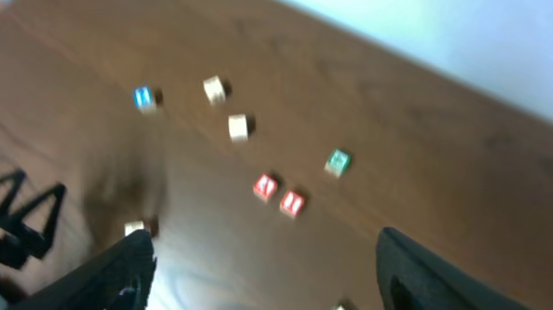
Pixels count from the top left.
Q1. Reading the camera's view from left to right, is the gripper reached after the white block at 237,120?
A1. Yes

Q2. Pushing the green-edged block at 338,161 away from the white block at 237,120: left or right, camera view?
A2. Right

